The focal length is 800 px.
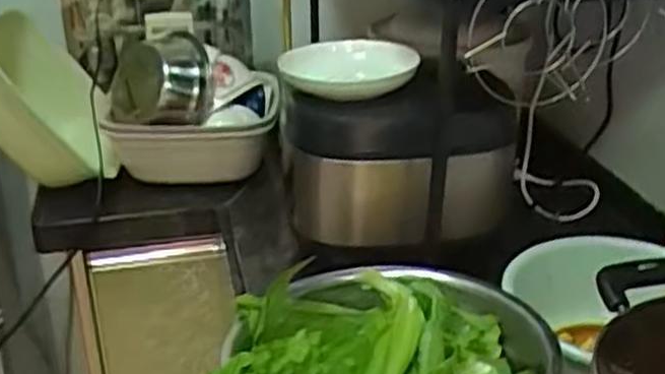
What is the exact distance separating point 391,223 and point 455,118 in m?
0.217

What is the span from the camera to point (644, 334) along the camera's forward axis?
1.971 feet

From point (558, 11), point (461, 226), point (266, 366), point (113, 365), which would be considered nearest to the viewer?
point (266, 366)

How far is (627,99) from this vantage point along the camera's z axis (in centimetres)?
114.8

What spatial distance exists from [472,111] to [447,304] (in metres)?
0.197

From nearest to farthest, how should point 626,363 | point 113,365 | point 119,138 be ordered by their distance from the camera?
point 626,363 → point 119,138 → point 113,365

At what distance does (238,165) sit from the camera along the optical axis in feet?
3.803

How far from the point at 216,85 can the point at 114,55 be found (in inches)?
9.69

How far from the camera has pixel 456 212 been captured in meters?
0.919

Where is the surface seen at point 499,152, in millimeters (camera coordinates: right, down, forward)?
(198, -40, 940)

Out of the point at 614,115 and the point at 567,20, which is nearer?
the point at 567,20

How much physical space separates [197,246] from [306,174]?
0.272 m

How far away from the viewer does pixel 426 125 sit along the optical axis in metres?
0.806

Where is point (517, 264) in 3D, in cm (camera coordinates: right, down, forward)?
(20.3, 8.5, 86.8)

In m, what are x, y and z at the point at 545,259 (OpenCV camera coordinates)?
(0.236, 0.081, 0.875)

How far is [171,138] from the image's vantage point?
3.583 ft

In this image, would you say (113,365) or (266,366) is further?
(113,365)

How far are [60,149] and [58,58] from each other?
219 millimetres

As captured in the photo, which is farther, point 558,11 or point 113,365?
point 113,365

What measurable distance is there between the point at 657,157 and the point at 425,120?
460mm

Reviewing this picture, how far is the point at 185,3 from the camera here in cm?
118.0

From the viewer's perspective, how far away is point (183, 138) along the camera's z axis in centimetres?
109.1

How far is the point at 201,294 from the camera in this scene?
1174mm
